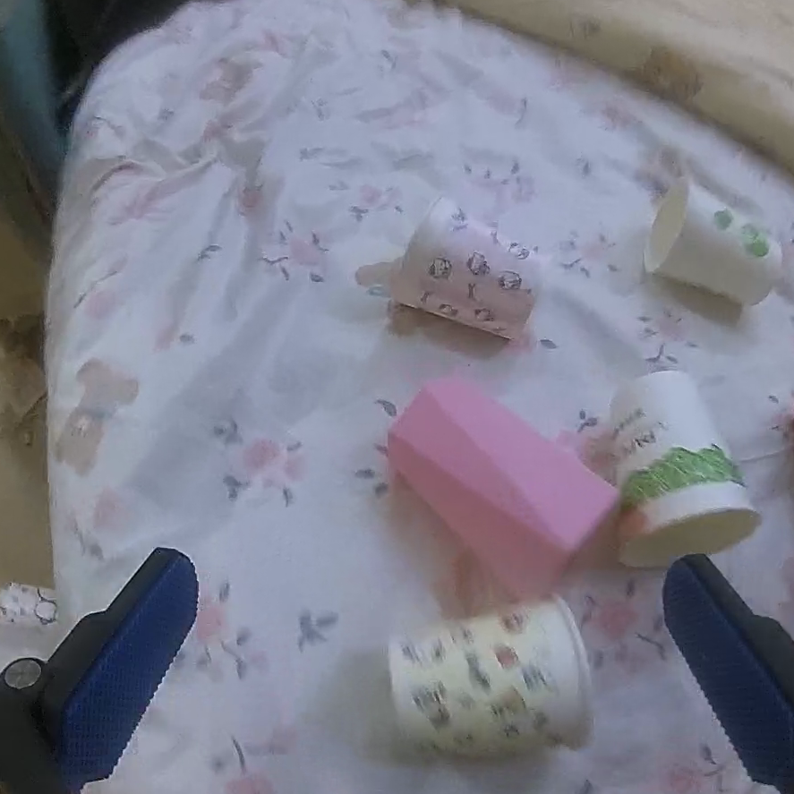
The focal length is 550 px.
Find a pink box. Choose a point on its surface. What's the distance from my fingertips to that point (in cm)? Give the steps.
Where the fingertips would meet: at (427, 542), depth ≈ 13.1 cm
Pink box: at (512, 492), depth ≈ 21.5 cm
Forward = object depth − fingertip depth = 21.5 − 13.1 = 8.4 cm
Right of the fingertips ≈ 3.4 cm
Down from the fingertips ≈ 0.3 cm
Distance = √(forward² + right² + down²) = √(8.4² + 3.4² + 0.3²) = 9.1 cm
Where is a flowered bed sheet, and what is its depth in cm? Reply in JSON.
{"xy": [263, 149], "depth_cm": 36.7}
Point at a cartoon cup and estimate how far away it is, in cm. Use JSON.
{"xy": [701, 242], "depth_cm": 30.2}
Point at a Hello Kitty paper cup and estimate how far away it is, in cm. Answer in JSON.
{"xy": [487, 686], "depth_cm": 17.7}
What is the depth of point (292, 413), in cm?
28.7
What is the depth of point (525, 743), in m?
0.175
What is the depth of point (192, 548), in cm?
24.1
